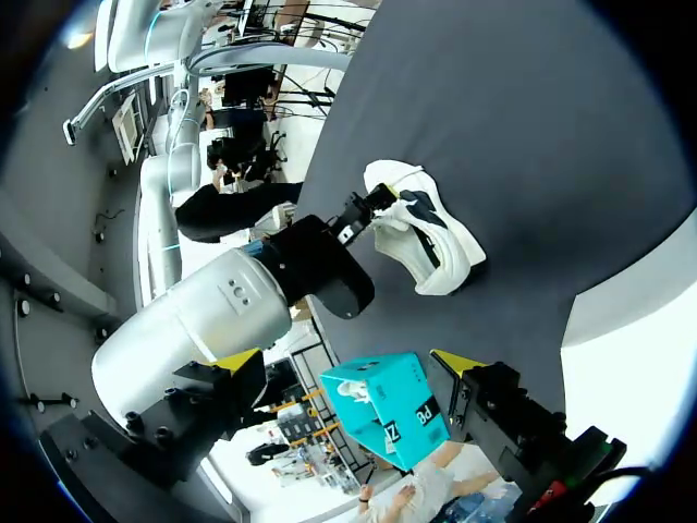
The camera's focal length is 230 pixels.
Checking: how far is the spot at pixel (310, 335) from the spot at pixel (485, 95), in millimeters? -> roughly 3498 mm
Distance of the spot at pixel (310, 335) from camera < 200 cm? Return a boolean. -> false
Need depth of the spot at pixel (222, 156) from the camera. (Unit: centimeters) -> roughly 272.1 cm
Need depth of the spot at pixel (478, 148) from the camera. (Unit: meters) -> roughly 0.267 m
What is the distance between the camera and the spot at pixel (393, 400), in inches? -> roughly 17.7 in
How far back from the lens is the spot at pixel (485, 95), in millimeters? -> roughly 218 mm
